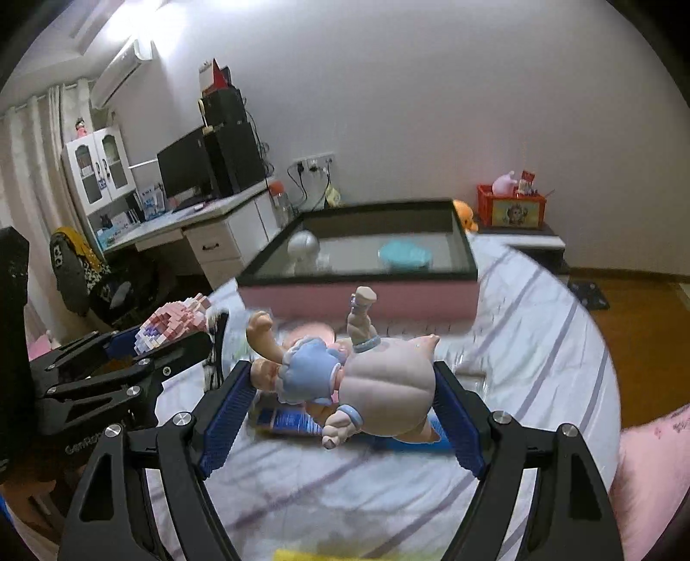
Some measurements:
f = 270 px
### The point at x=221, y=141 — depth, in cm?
That's 102.1 cm.

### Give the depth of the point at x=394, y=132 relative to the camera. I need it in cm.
Roughly 111.3 cm.

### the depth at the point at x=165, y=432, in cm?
That's 6.0 cm.

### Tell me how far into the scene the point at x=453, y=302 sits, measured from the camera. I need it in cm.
The depth is 24.7 cm.

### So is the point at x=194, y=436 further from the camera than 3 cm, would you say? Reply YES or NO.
YES

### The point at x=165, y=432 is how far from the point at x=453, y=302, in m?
Roughly 0.252 m.

